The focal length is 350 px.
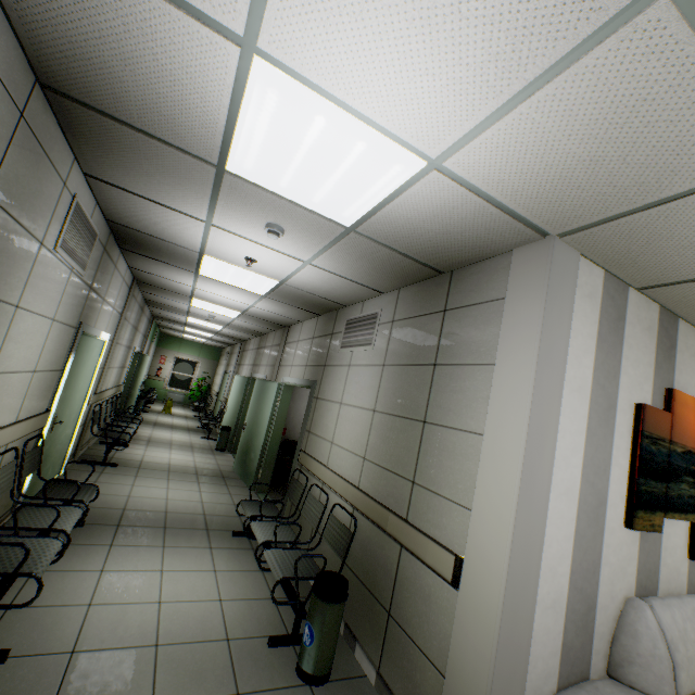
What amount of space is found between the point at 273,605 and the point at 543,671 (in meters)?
2.25

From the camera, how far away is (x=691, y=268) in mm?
2248

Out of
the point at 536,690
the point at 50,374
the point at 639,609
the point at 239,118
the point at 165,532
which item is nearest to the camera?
the point at 239,118

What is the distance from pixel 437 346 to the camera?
2.99m

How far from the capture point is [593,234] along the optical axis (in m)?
2.12

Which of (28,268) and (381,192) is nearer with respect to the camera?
(381,192)

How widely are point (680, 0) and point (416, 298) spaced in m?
2.54

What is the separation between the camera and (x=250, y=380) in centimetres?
955

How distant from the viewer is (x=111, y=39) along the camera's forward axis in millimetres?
1549

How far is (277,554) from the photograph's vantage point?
10.6 ft

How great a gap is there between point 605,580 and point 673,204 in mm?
2388

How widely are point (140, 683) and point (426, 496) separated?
217 cm

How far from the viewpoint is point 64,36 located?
159 centimetres

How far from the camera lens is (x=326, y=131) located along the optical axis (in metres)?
1.80

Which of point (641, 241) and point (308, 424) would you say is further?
point (308, 424)

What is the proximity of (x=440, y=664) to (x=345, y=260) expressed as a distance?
311cm

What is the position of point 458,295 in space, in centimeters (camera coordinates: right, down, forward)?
(94, -43, 292)

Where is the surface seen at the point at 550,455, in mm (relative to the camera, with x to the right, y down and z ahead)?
(1237, 660, 2123)

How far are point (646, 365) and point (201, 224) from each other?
399cm

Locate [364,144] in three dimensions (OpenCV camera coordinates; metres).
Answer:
(0.09, -1.07, 1.83)

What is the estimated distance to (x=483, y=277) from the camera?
272cm

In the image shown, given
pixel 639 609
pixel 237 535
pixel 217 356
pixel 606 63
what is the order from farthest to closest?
pixel 217 356
pixel 237 535
pixel 639 609
pixel 606 63

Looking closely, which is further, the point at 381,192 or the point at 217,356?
the point at 217,356
